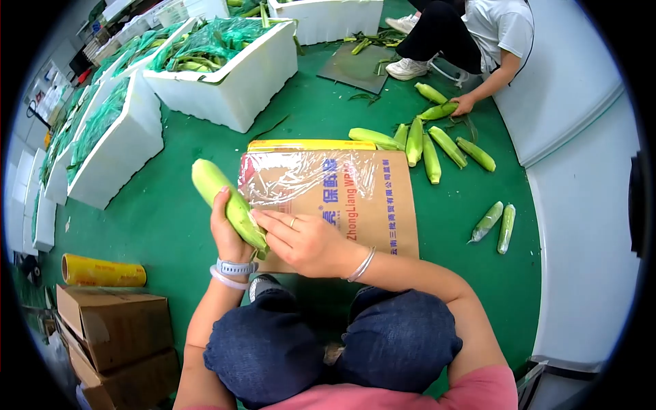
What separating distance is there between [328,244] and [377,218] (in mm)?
250

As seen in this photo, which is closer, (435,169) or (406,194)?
(406,194)

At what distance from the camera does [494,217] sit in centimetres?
63.7

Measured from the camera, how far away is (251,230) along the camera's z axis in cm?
27.2

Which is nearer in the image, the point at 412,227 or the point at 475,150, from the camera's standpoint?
the point at 412,227

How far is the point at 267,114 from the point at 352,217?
605 millimetres

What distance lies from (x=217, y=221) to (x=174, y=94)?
82.9cm

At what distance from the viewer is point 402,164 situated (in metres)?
0.508

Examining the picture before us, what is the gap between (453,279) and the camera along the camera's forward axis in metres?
0.274

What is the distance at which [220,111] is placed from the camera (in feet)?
2.154

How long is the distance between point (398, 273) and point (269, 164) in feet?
1.267

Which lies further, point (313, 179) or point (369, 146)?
point (369, 146)

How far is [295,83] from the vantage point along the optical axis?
33.46 inches

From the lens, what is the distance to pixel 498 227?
2.245ft

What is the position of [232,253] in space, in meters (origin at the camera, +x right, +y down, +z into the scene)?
(-0.131, 0.068, 0.268)

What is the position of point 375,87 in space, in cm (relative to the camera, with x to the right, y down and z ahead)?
(23.0, -54.2, 84.3)

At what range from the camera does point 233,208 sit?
0.916 ft

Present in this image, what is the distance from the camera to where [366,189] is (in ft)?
1.609

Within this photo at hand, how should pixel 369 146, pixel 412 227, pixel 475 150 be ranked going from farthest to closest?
pixel 475 150 → pixel 369 146 → pixel 412 227

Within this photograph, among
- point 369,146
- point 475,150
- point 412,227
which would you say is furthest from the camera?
point 475,150

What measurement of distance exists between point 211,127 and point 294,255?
825mm

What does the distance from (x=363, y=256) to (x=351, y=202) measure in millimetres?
224

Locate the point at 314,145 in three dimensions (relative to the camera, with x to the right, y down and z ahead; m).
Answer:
(-0.034, -0.186, 0.642)
